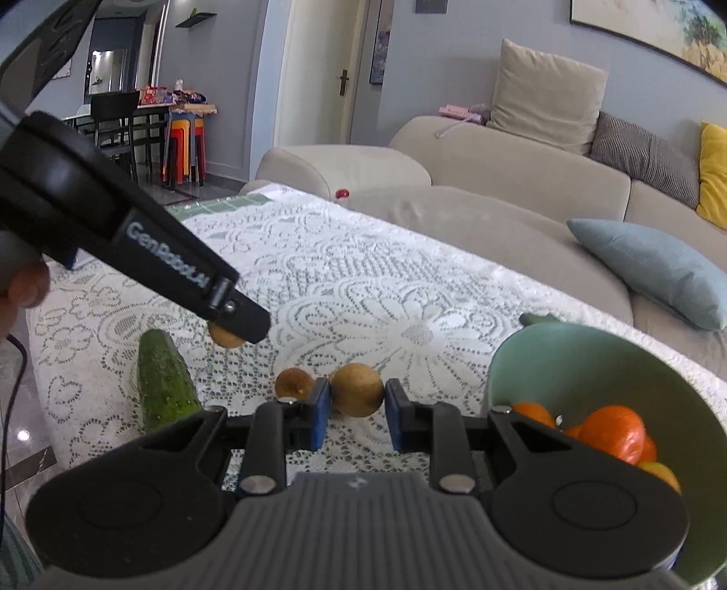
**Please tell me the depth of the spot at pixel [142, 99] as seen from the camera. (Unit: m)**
2.334 metres

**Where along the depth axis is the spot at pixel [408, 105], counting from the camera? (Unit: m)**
1.439 metres

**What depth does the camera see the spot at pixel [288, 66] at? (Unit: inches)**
81.5 inches

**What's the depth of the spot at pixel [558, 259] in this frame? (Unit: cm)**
58.8 centimetres

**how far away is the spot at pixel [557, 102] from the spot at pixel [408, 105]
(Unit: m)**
0.730 metres

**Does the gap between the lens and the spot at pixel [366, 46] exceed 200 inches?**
No

